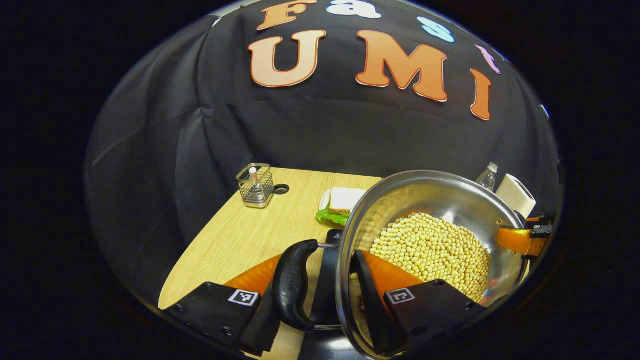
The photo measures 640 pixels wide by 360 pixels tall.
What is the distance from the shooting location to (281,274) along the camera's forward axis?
0.08 metres

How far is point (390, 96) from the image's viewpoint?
405mm

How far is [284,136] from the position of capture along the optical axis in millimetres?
578

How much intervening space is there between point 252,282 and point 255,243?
0.787 feet

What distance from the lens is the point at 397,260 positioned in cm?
14.5

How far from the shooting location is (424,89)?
348 millimetres

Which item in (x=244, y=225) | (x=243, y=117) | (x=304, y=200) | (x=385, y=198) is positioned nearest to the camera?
(x=385, y=198)

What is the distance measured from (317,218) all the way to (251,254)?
18.4 centimetres

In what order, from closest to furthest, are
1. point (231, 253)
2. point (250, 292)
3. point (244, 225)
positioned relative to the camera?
1. point (250, 292)
2. point (231, 253)
3. point (244, 225)

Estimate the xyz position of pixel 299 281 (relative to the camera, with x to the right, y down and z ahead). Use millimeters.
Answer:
(-13, 72, 80)

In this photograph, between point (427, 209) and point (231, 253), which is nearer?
point (427, 209)

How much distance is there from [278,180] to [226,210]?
0.22 meters

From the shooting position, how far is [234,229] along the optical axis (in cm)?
31.0

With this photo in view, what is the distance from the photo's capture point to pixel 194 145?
466 millimetres

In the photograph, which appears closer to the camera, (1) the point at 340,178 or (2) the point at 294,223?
(2) the point at 294,223

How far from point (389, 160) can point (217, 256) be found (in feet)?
2.05

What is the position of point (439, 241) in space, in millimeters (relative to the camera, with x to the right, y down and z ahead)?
(161, 92, 152)

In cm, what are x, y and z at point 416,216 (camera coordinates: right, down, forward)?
(13.9, 5.8, 19.2)

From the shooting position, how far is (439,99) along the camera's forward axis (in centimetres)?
35.3

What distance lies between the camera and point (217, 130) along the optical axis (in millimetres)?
526

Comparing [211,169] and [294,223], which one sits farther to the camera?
[211,169]

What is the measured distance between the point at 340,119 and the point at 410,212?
0.42 metres

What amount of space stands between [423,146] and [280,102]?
0.55 meters
